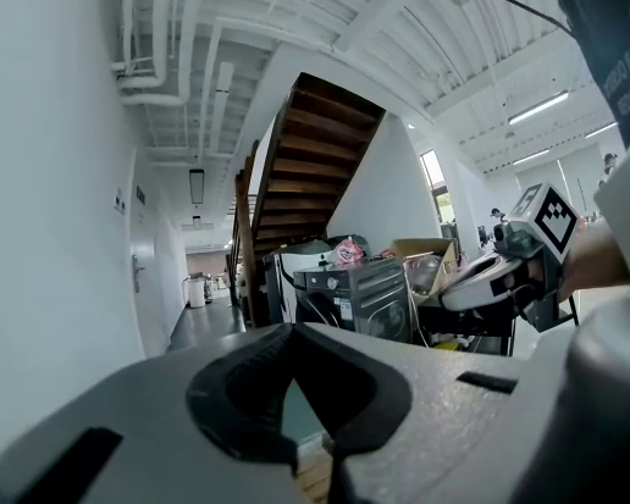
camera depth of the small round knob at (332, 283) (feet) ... 3.3
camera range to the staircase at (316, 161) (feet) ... 7.1
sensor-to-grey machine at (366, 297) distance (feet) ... 3.2
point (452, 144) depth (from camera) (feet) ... 6.8
